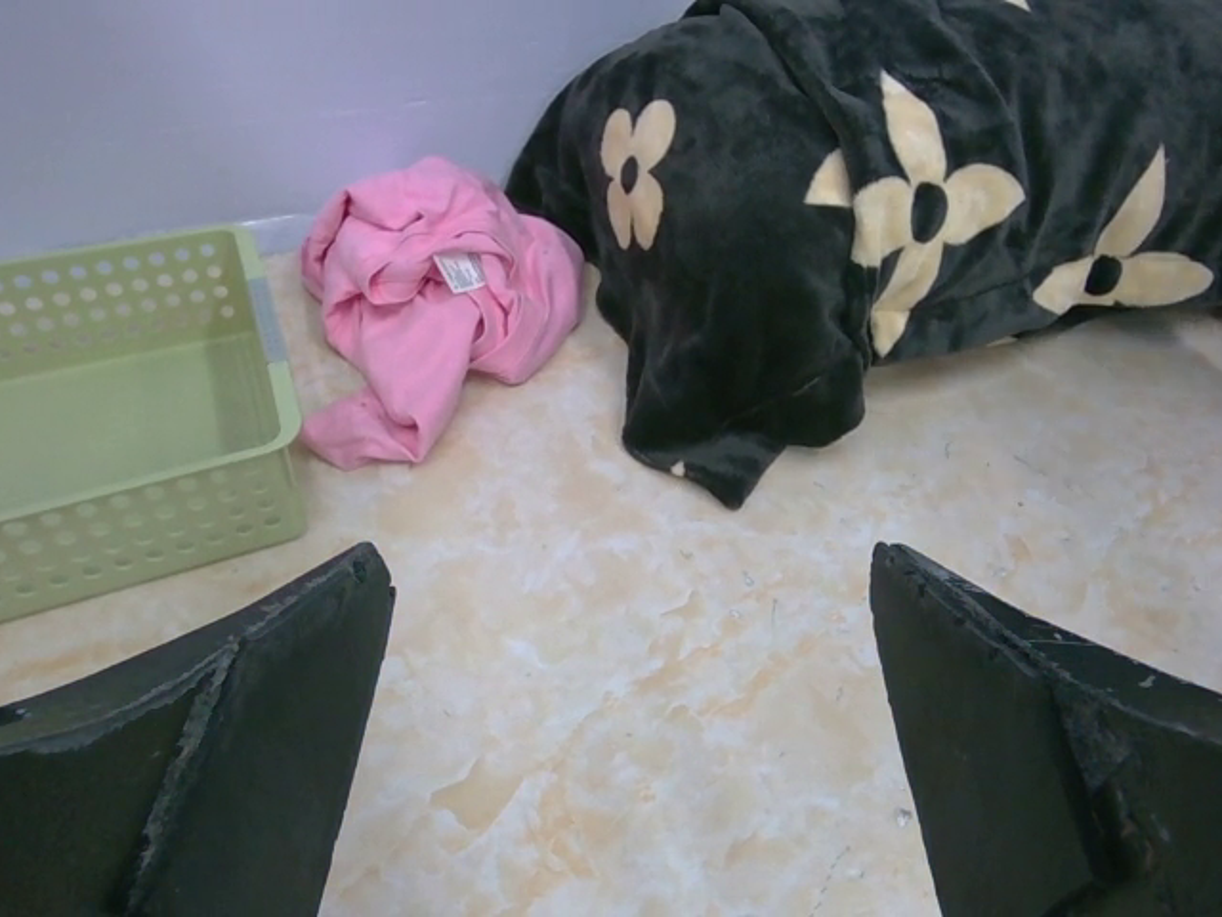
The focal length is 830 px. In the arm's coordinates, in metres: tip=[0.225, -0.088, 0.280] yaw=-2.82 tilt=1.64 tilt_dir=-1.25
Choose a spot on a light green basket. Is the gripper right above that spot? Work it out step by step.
Light green basket: pixel (35, 554)
Going straight down, the gripper lands: below the image
Gap right in the image ≈ -0.271 m
Gap up in the image ≈ 0.148 m
Image right, in the arm's axes = (cos(yaw), sin(yaw)) = (cos(-2.82), sin(-2.82)) = (-0.949, -0.316)
Image up, in the arm's axes = (-sin(yaw), cos(yaw)) = (0.316, -0.949)
Move = gap right × image right + gap up × image up = -0.271 × (-0.949, -0.316) + 0.148 × (0.316, -0.949) = (0.304, -0.055) m
Goal = tip + move = (0.225, -0.088) + (0.304, -0.055) = (0.529, -0.143) m
Length of the move = √(0.304² + (-0.055)²) = 0.309 m
Lined up (within 0.02 m)? 0.309 ≥ 0.02, so no
